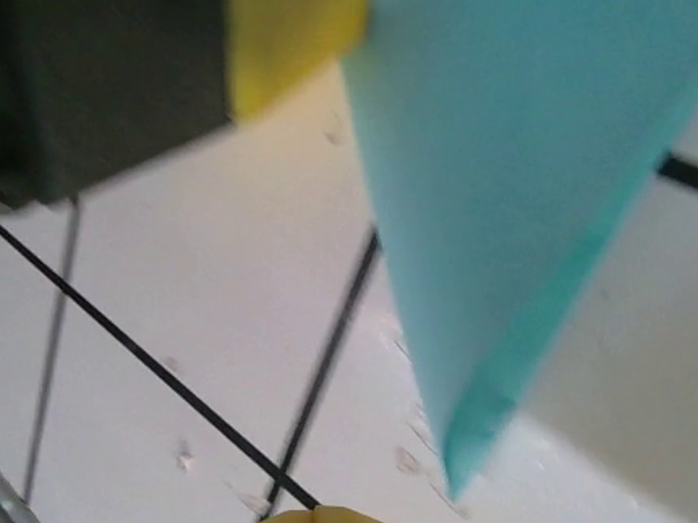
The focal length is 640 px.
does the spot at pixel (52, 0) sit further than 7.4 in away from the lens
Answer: No
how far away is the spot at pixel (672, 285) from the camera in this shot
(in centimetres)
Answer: 10.5
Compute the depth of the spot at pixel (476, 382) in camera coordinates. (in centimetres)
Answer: 12.4
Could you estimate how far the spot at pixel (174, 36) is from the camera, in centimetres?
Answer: 9.8
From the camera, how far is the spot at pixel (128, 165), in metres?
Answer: 0.105
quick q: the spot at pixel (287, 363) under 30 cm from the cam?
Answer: Yes
